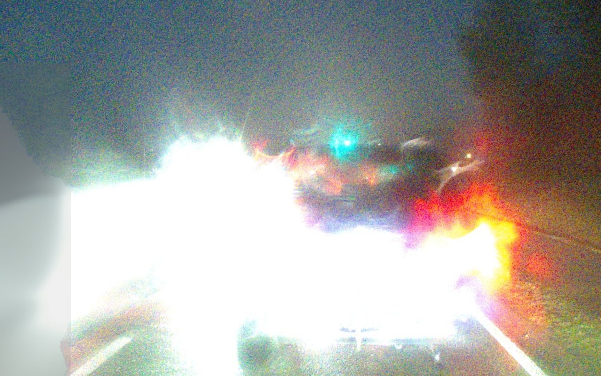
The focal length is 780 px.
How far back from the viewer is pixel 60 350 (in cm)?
692

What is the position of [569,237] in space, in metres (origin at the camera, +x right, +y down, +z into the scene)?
(6.31, 1.10, 17.86)

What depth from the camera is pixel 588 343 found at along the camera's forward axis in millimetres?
6432

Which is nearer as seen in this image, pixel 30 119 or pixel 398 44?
pixel 398 44

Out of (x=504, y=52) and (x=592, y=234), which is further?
(x=504, y=52)

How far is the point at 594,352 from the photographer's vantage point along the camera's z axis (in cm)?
628

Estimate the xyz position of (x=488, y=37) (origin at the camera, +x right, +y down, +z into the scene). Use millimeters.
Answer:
(8887, -6764, 35975)

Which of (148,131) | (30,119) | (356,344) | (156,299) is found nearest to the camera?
(356,344)

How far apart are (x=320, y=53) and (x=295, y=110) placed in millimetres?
403

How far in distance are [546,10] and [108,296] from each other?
66.0 ft

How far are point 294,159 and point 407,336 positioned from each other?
1.39 m

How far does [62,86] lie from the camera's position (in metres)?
30.5

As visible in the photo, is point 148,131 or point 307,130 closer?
point 307,130

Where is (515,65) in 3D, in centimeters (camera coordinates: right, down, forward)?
(997, -542, 3535)

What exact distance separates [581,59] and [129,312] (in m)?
24.6

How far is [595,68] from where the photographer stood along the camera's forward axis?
24.3 meters

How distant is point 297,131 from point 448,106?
3.51ft

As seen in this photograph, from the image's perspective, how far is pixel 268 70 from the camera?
17.4ft

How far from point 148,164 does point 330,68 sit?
77.0ft

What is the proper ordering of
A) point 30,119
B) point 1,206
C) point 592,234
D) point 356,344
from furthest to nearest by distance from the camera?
point 30,119 > point 592,234 > point 1,206 > point 356,344

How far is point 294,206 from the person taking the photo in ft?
17.4

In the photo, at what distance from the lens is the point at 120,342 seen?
7.03 m

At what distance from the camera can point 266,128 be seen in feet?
17.3
